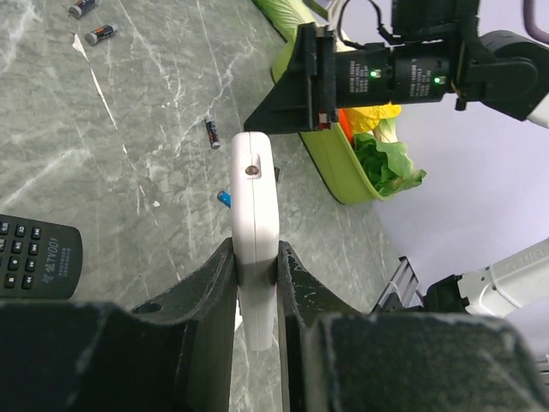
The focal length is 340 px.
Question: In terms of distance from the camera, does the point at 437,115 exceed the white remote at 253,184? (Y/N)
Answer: Y

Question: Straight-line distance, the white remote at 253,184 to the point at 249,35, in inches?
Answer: 23.1

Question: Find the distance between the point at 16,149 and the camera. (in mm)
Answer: 230

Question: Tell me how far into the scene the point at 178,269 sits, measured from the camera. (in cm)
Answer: 29.5

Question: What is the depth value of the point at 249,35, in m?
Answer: 0.617

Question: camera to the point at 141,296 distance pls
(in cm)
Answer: 25.9

